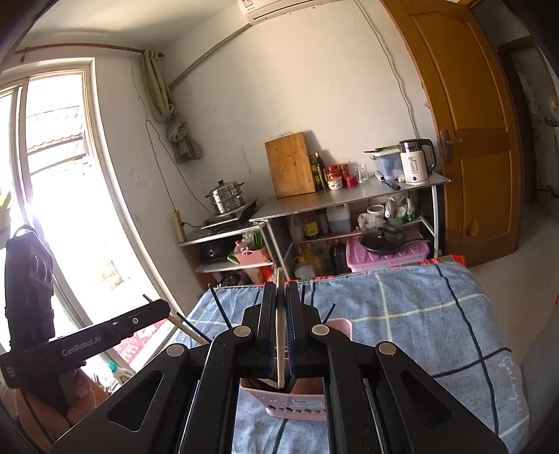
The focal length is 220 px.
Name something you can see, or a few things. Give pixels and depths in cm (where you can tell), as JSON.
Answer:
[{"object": "window", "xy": [59, 196]}, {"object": "holder", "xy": [297, 407], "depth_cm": 22.2}]

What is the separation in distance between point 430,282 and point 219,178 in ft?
5.556

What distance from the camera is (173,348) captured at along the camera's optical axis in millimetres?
66

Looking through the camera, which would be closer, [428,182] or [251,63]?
[428,182]

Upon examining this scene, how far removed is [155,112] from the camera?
1307 millimetres

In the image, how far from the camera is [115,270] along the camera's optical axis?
318.0 centimetres

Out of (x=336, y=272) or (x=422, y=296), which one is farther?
(x=336, y=272)

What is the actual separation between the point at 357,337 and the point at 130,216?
1415 mm

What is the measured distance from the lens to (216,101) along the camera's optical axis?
1.462 m

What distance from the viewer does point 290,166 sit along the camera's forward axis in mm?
1493

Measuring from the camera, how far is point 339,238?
1.567 meters

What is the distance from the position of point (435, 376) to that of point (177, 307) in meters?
1.620

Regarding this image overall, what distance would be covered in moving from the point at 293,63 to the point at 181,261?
67.47 inches

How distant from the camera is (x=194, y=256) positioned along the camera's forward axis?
1.646 m

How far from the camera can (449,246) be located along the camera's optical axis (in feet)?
3.623

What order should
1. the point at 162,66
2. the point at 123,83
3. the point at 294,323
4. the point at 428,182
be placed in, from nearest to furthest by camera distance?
the point at 294,323 → the point at 428,182 → the point at 123,83 → the point at 162,66

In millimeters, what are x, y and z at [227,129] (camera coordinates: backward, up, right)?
(-1547, 839, -408)

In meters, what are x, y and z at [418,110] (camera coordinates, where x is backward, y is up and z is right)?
(-1.096, 0.879, 0.999)
